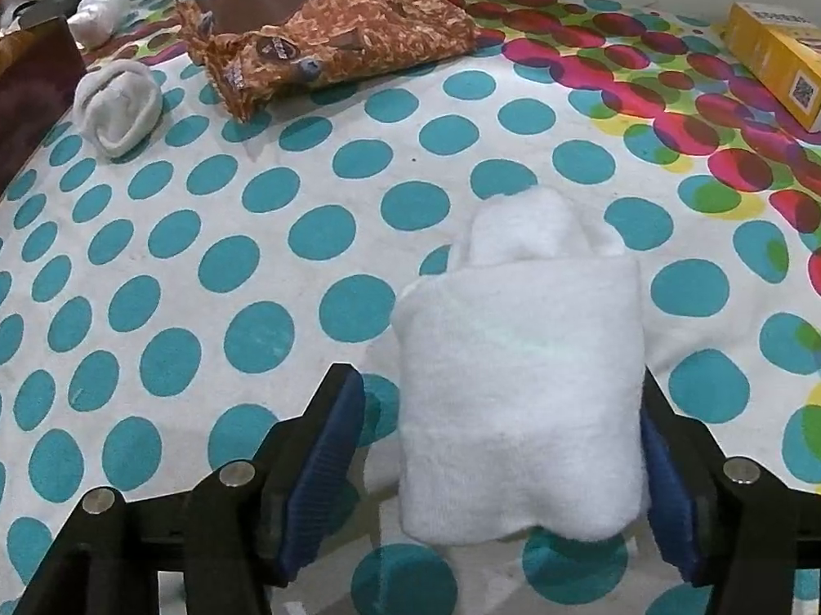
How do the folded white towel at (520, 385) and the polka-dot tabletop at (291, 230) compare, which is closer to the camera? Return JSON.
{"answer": "folded white towel"}
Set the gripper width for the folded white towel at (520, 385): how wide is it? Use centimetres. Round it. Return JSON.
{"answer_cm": 5}
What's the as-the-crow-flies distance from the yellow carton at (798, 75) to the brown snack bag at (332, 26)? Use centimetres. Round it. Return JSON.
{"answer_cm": 23}
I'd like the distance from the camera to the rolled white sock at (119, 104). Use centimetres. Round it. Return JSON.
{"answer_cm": 18}
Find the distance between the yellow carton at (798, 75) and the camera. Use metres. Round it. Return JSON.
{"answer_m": 0.20}
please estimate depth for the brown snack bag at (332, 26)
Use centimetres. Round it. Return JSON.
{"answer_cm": 21}
